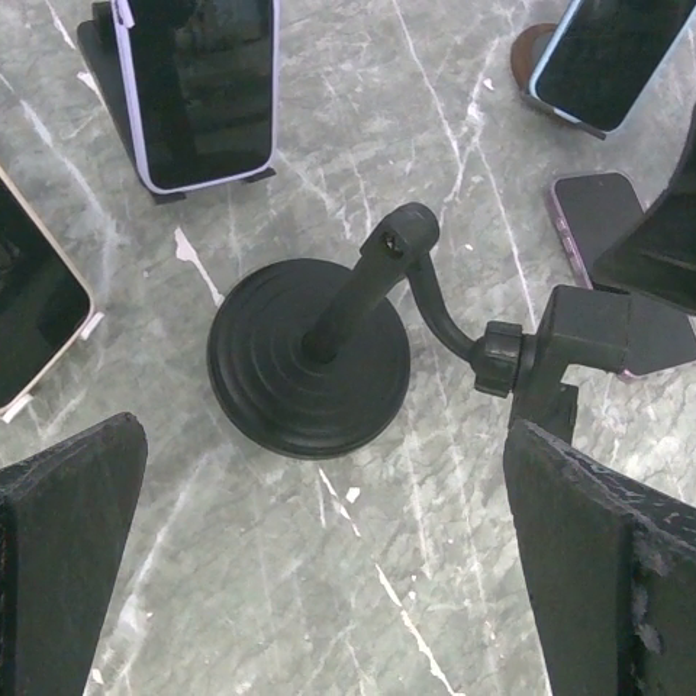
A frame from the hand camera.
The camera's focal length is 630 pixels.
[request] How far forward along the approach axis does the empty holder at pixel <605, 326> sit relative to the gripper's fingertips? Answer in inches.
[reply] 1.8 in
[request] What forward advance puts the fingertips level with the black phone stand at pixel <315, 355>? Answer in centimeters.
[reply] 12.4 cm
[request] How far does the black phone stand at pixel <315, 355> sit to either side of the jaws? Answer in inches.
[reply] 0.5 in to the left
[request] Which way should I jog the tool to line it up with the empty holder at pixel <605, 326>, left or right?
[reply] right
